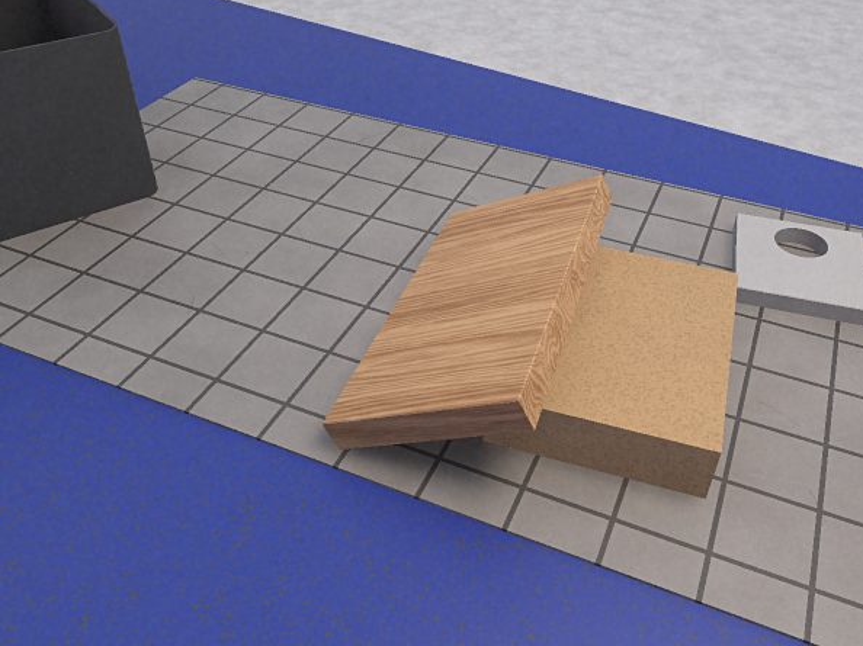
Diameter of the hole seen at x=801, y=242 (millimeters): 28
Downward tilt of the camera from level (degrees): 41
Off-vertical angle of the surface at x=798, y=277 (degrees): 90
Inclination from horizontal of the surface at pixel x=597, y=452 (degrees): 90
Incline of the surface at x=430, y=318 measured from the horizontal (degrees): 27
